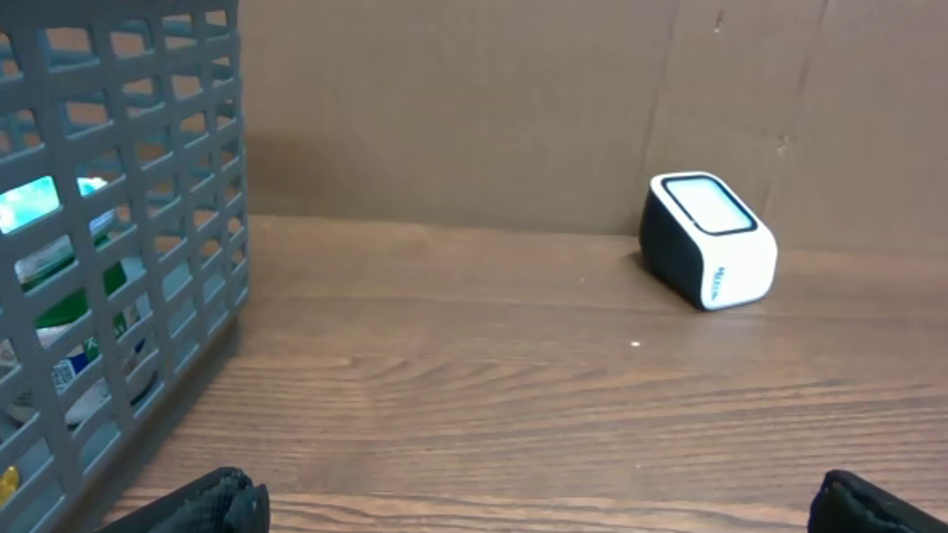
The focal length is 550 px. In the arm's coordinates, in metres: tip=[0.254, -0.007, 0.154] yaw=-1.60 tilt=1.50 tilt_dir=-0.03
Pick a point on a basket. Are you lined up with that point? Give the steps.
Basket: pixel (114, 280)
Where the gripper would land if it went straight down: below the image
Offset right in the image ≈ -0.182 m
Offset up in the image ≈ 0.155 m
Image right, in the arm's axes = (cos(yaw), sin(yaw)) = (cos(-1.60), sin(-1.60)) = (-0.029, -1.000)
Image up, in the arm's axes = (-sin(yaw), cos(yaw)) = (1.000, -0.029)
Move = offset right × image right + offset up × image up = -0.182 × (-0.029, -1.000) + 0.155 × (1.000, -0.029) = (0.160, 0.178) m
Target = tip + move = (0.254, -0.007) + (0.160, 0.178) = (0.414, 0.171) m
Length of the move = √(0.160² + 0.178²) = 0.239 m
Lined up (within 0.02 m)? 0.239 ≥ 0.02, so no
